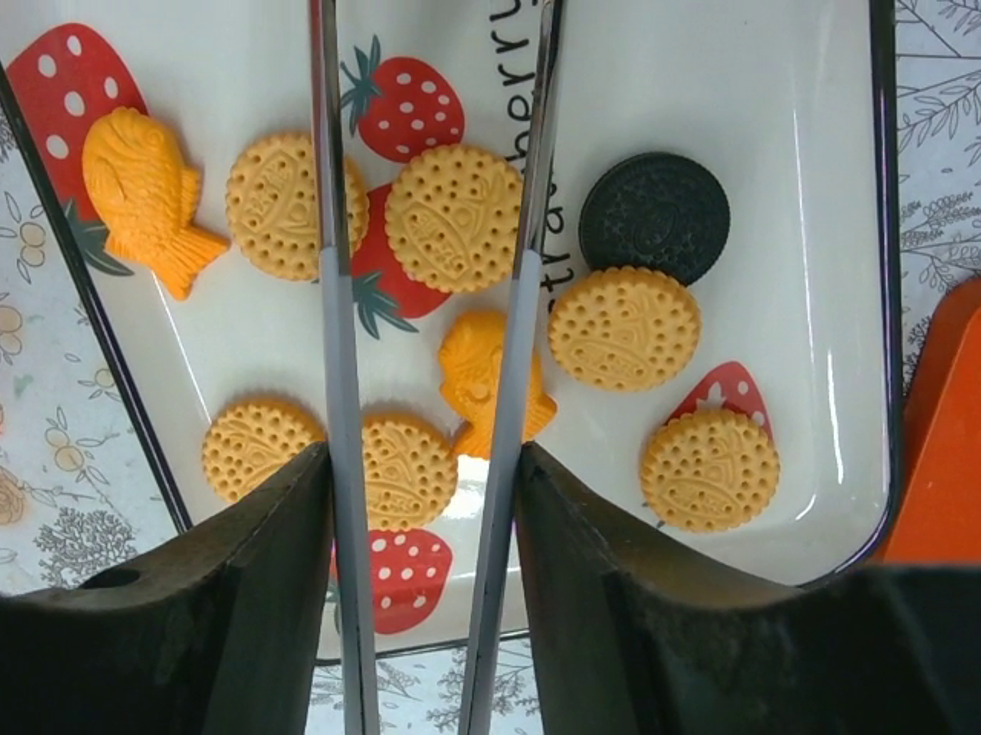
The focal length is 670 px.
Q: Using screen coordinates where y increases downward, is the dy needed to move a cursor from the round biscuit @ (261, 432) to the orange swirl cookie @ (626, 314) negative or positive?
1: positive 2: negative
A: 2
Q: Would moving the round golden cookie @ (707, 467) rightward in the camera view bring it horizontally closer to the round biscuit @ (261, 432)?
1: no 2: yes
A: 1
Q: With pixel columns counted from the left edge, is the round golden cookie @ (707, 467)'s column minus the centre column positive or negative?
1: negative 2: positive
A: 2
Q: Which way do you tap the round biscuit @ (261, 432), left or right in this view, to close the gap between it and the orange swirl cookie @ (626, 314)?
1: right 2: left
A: 1
